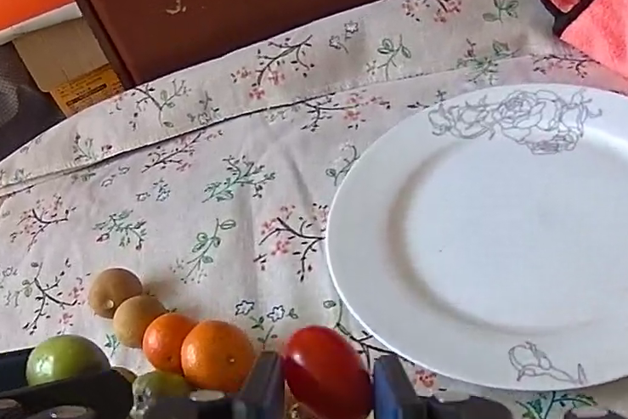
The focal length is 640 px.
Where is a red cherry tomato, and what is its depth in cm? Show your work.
Location: (325, 375)
Edges: (302, 403), (354, 350)
Span in the image = √((354 − 302)² + (403 − 350)²) = 74 px
Physical span ≈ 1.7 cm
Distance from the camera = focal length × physical span / span in the image = 640 × 1.7 / 74 = 14.7 cm
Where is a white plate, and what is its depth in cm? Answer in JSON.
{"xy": [519, 236], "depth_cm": 29.5}
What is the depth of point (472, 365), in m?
0.241
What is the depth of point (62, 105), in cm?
65.7
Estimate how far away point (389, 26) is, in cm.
42.2
